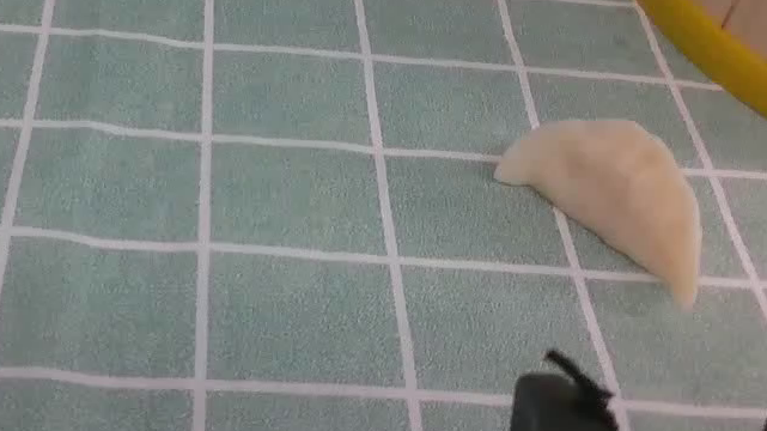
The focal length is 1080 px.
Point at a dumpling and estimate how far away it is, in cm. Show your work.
Location: (613, 199)
Opposite edges: (533, 128), (701, 243)
Size in pixels = sqrt((701 - 533)**2 + (243 - 128)**2) = 204 px
True size ~ 5.2 cm
Depth = focal length * true size / size in pixels = 1080 * 5.2 / 204 = 27.5 cm
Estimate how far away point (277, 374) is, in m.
0.239
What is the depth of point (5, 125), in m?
0.282
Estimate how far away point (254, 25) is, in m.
0.326
